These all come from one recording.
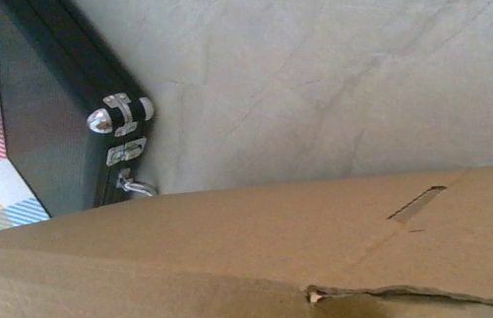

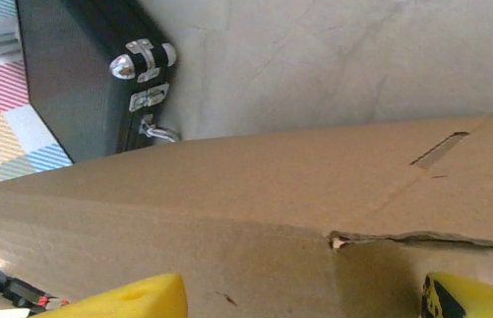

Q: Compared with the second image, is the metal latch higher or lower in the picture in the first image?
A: lower
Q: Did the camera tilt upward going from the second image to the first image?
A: yes
